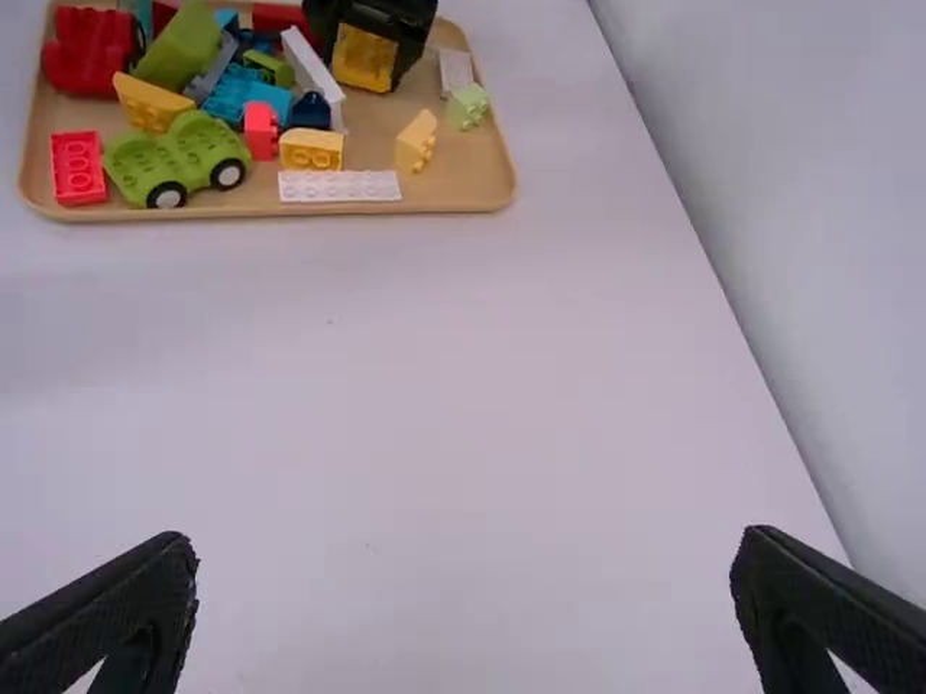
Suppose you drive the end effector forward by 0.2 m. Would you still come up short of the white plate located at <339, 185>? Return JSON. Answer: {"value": true}
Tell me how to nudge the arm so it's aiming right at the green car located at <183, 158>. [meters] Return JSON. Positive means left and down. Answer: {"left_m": 0.211, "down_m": -0.021}
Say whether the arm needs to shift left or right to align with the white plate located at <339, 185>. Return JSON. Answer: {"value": "left"}
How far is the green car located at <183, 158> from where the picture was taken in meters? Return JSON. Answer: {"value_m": 0.417}
